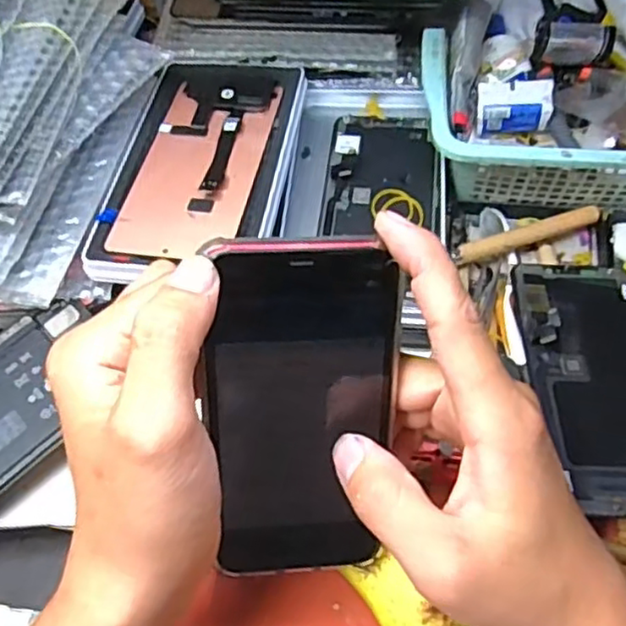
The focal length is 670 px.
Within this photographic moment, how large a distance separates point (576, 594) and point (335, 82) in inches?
14.52

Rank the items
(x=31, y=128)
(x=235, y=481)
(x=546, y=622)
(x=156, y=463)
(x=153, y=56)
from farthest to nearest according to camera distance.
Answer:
1. (x=153, y=56)
2. (x=31, y=128)
3. (x=235, y=481)
4. (x=546, y=622)
5. (x=156, y=463)

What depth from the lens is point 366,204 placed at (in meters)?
0.424

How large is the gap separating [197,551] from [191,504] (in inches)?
0.94

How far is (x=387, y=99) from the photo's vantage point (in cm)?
46.9

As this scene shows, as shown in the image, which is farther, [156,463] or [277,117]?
[277,117]

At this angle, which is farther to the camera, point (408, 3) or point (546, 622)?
point (408, 3)

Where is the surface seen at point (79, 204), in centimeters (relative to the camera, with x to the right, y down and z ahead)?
(-13.6, -6.3, 38.9)

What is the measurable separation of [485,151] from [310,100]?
0.464ft

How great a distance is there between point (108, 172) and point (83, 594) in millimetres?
258

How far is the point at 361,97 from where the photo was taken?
47.3 cm

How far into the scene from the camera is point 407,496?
0.232 meters

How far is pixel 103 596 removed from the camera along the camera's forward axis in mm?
222

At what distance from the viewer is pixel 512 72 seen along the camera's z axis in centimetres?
46.1

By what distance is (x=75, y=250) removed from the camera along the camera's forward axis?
376 millimetres

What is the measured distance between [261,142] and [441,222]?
0.121 meters

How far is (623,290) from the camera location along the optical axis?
39.3 centimetres

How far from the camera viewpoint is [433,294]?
0.233 metres

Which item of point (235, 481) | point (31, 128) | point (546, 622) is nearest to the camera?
point (546, 622)

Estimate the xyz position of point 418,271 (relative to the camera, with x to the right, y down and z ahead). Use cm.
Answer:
(3.7, -1.4, 23.4)

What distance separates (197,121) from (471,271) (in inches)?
7.81

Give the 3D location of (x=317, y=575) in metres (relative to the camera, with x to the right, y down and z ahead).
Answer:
(0.002, 0.131, 0.333)

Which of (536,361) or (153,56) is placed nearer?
(536,361)
